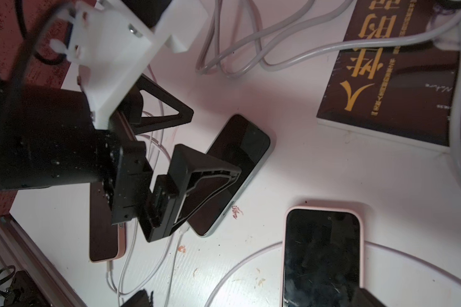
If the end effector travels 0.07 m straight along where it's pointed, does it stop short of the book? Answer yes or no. yes
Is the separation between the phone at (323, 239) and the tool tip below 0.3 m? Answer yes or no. yes
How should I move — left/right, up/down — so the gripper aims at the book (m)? right 0.139 m, then up 0.073 m
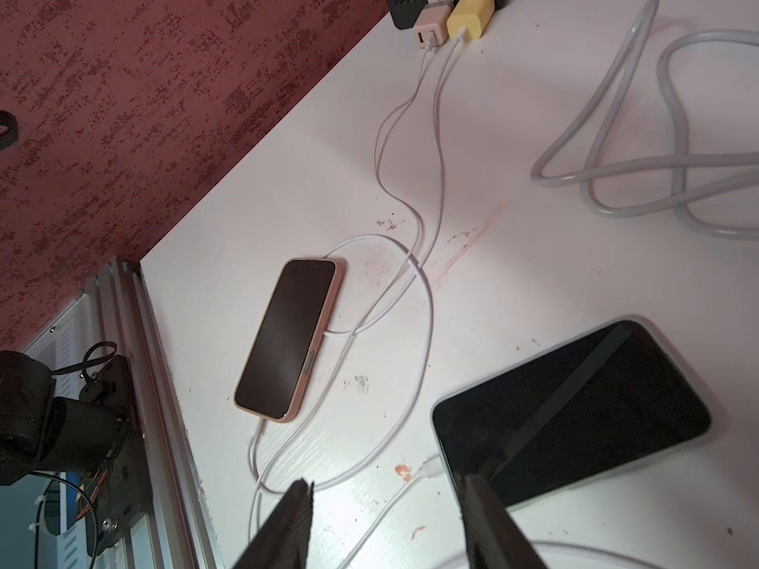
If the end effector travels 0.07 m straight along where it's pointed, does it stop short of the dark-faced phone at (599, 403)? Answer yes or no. yes
